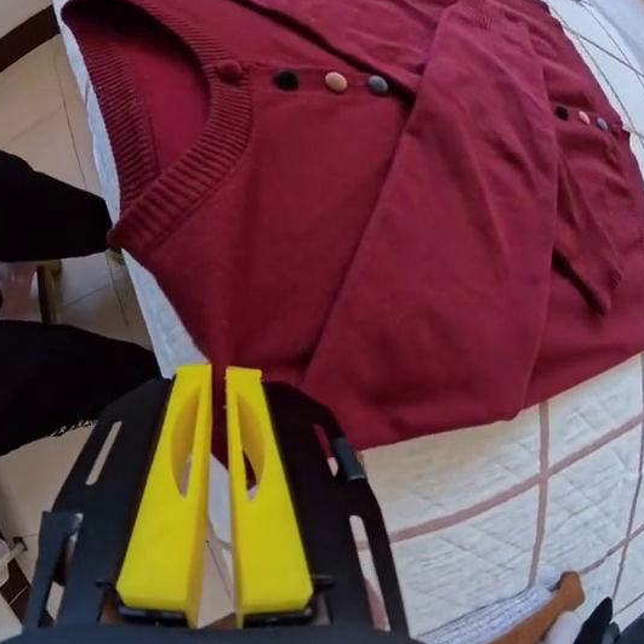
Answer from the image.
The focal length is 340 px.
camera range to pixel 411,569	10 in.
extra depth of pixel 479,621 over pixel 60,546	8 in.
distance camera to pixel 408,582	10 in.
pixel 488,528 depth (from camera)	10 in.
pixel 47,290 camera range	29 in.
range to pixel 408,596	10 in.
